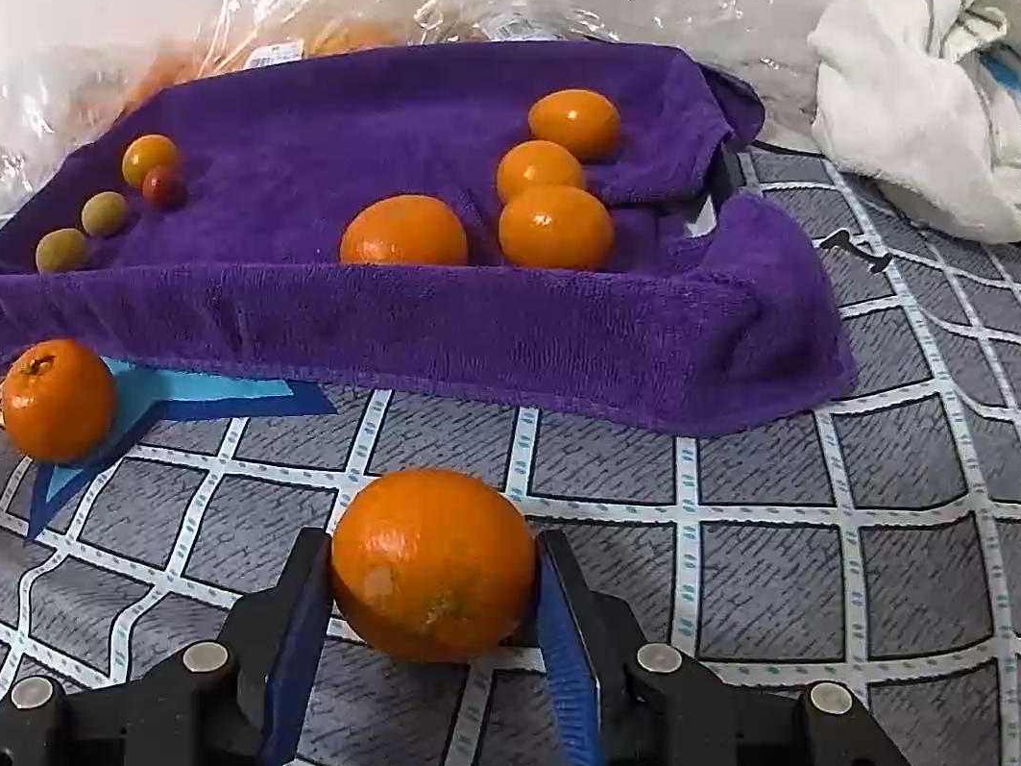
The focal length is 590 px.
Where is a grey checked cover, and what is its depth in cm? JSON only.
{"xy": [913, 540], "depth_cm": 10.7}
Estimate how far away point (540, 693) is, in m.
0.109
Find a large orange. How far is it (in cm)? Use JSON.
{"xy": [433, 562], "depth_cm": 9.9}
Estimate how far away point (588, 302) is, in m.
0.137
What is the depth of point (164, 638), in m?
0.127
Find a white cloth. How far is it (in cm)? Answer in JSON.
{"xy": [887, 81], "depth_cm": 17.2}
